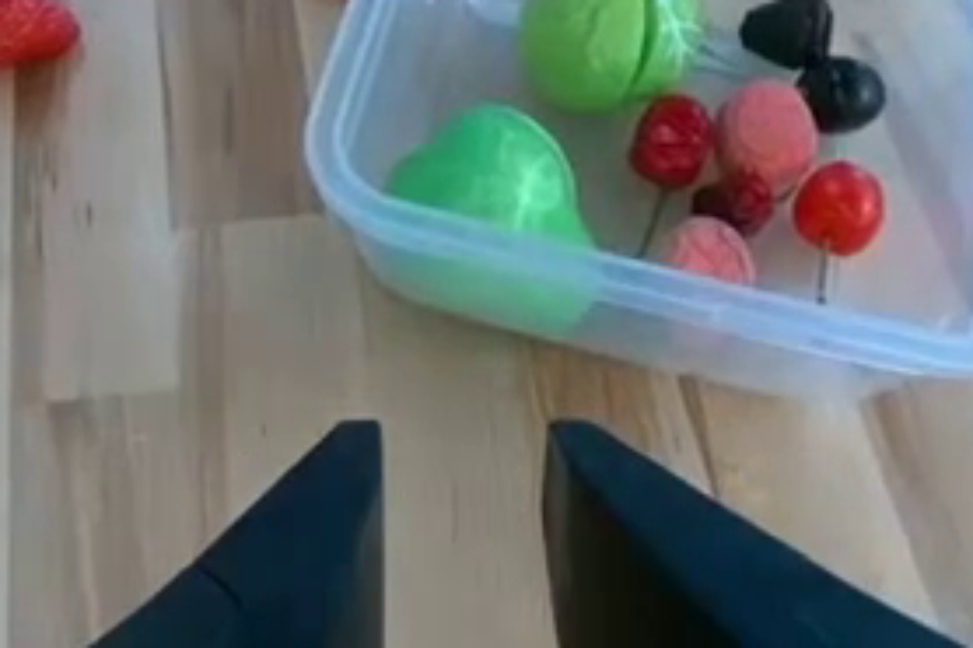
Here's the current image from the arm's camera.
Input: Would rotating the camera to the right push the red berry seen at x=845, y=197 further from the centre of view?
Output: no
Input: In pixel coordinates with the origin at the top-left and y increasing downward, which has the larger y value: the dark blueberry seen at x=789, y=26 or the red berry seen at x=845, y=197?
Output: the red berry
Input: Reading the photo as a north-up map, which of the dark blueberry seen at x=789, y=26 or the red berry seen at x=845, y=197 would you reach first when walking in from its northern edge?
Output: the dark blueberry
